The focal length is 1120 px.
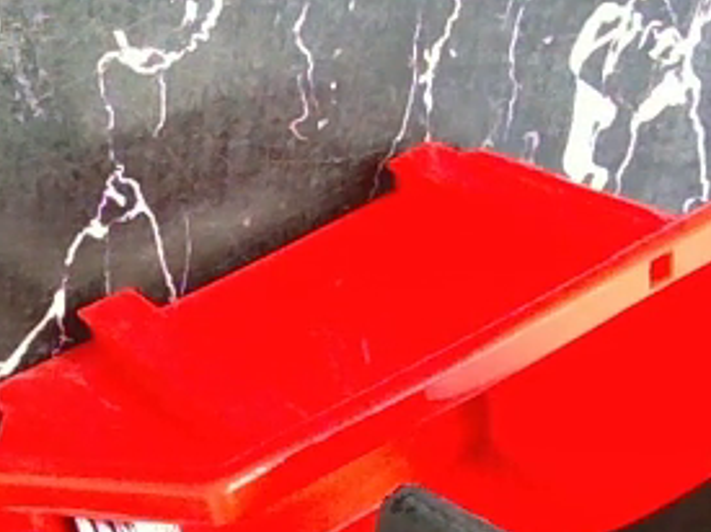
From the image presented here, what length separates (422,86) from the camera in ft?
0.977

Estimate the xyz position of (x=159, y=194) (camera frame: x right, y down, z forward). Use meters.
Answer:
(-0.045, -0.016, 0.256)

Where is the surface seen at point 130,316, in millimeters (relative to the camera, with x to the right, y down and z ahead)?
(-51, 11, 252)

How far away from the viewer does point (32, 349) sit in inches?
9.75

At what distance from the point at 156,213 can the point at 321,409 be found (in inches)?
2.76

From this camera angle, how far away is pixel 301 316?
0.818 feet

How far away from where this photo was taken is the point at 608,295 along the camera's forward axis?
0.231 metres

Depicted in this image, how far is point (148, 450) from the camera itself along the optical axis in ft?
0.695

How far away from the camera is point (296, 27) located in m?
0.265

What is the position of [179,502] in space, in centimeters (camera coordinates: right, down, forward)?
(-3.0, 4.1, 19.2)

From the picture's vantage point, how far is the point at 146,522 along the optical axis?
0.645 ft

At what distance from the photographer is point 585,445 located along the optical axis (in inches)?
12.02

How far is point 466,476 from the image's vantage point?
32.9 cm
